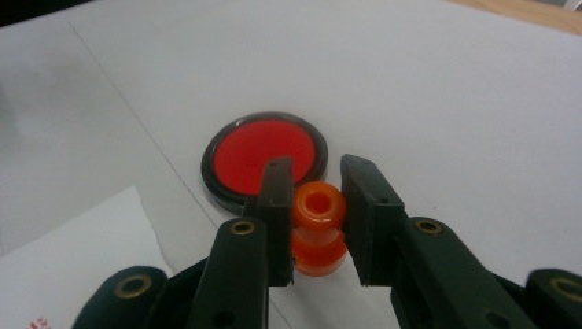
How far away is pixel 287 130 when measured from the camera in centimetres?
17.3

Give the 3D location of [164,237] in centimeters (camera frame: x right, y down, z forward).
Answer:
(-6.3, 3.7, 14.9)

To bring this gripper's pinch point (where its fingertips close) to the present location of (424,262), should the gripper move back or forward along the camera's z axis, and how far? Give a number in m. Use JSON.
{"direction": "back", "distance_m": 0.055}

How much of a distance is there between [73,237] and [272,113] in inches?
4.99

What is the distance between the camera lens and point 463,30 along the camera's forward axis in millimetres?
252

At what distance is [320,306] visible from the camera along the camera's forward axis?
12.1cm

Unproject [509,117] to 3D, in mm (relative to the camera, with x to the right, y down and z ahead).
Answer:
(133, -28, 180)

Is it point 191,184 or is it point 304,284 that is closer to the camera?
point 304,284

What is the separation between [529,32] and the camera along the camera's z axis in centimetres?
24.0

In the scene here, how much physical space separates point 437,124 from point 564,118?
0.235 feet

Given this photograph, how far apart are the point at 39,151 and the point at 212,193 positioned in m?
0.14

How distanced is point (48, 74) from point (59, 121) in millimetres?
83

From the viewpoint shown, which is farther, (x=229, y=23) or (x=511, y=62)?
(x=229, y=23)

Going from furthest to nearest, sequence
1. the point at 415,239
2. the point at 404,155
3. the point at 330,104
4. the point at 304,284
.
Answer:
the point at 330,104 > the point at 404,155 > the point at 304,284 > the point at 415,239

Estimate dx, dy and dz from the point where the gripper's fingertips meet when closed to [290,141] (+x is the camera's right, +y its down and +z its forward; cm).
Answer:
(-0.9, -1.9, 5.5)

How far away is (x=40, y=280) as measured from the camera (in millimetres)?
140

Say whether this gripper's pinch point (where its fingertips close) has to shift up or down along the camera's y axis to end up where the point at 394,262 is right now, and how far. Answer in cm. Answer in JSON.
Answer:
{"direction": "down", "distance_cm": 1.8}

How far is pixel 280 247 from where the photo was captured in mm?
75

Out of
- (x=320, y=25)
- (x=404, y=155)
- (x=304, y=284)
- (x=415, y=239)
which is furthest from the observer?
(x=320, y=25)

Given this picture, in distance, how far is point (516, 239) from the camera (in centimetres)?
13.0

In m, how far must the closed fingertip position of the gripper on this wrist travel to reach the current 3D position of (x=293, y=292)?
0.05

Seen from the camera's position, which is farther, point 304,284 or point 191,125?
point 191,125

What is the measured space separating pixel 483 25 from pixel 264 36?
193mm

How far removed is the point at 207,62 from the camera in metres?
0.26

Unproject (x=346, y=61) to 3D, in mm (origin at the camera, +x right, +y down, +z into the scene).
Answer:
(45, -83, 238)

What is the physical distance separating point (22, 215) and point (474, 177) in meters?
0.25

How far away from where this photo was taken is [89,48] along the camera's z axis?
295mm
